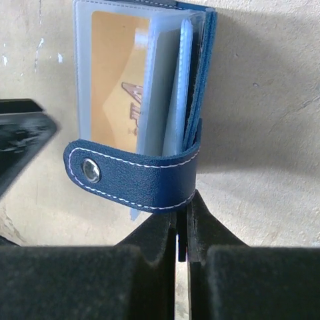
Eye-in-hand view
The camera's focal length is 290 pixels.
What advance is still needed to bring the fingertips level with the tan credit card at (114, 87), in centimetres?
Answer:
About 5.7 centimetres.
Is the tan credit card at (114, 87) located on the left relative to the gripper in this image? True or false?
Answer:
True.
